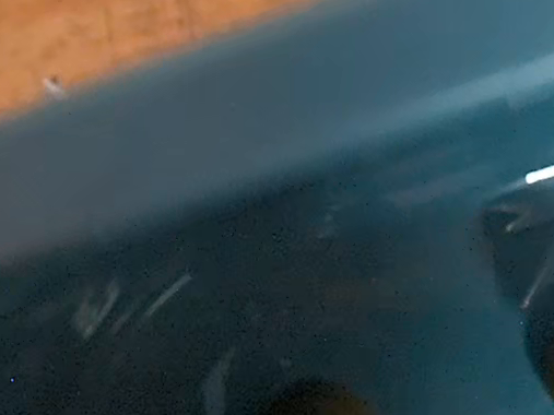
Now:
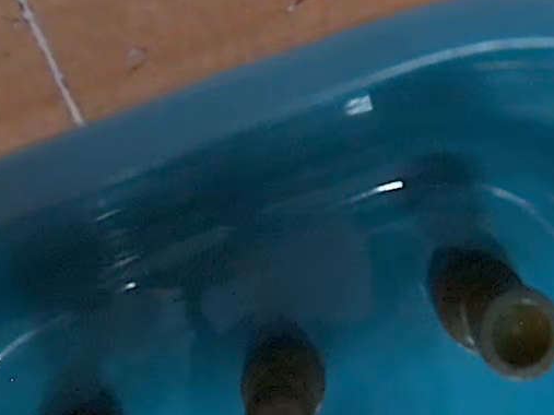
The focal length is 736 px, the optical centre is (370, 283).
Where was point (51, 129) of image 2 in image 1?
out of view
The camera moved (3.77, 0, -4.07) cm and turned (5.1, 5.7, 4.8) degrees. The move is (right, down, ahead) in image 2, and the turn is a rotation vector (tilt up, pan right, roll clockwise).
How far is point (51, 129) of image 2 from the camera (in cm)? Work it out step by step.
In image 1: out of view, so can't triangulate
Depth by eye: about 13.2 cm
